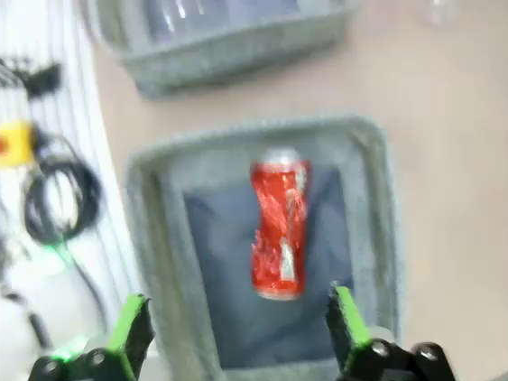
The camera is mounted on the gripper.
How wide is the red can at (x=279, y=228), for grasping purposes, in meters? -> 0.044 meters
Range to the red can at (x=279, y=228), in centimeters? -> 29.0 centimeters
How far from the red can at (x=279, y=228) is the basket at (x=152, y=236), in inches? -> 4.5 inches
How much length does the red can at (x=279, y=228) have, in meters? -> 0.142 meters
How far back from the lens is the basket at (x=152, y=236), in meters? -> 0.294 meters
